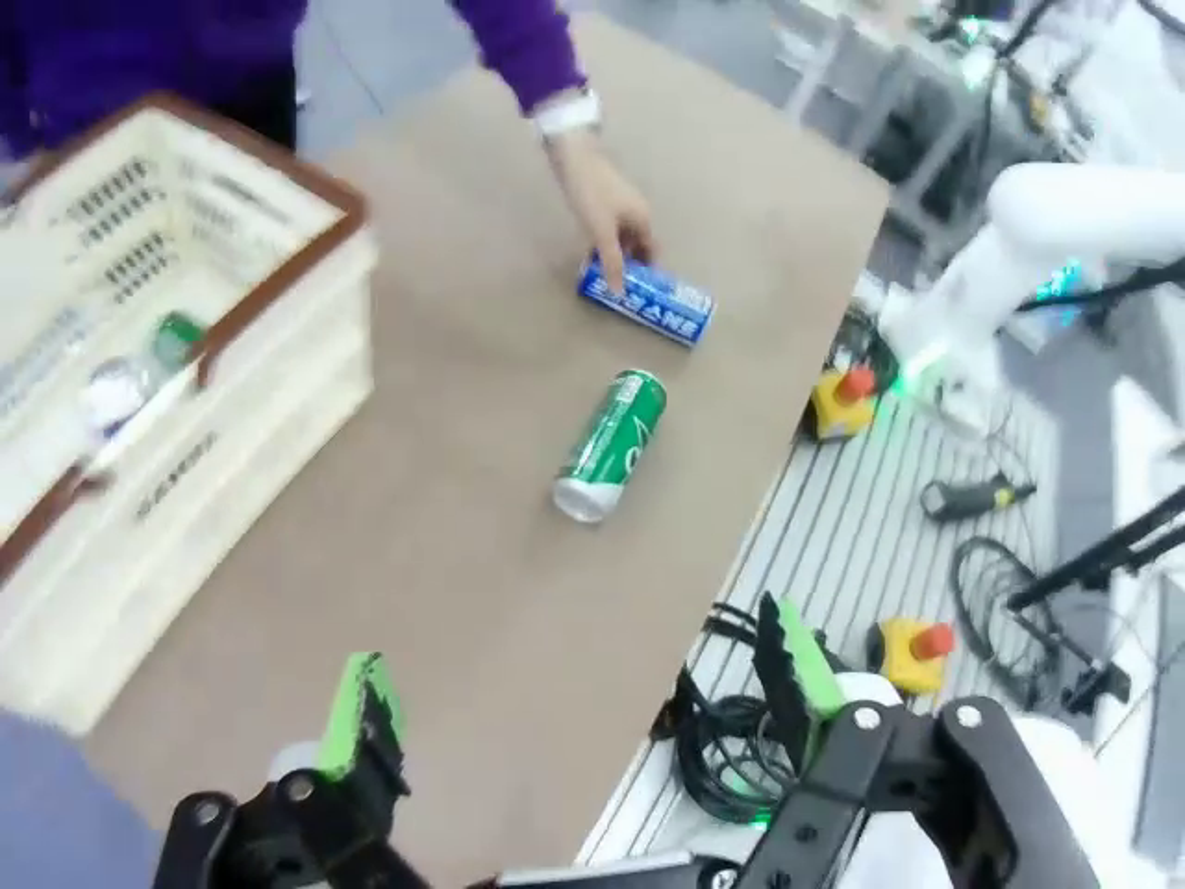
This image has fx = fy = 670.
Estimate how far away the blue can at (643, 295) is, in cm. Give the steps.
True size ≈ 13.5 cm
Edges: (584, 267), (708, 325)
Size in pixels = √((708 − 584)² + (325 − 267)²) = 137 px
Depth = focal length × true size ÷ size in pixels = 670 × 13.5 ÷ 137 = 66.0 cm
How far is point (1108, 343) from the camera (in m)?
2.608
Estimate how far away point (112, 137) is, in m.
0.351
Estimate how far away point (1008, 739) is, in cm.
8.6
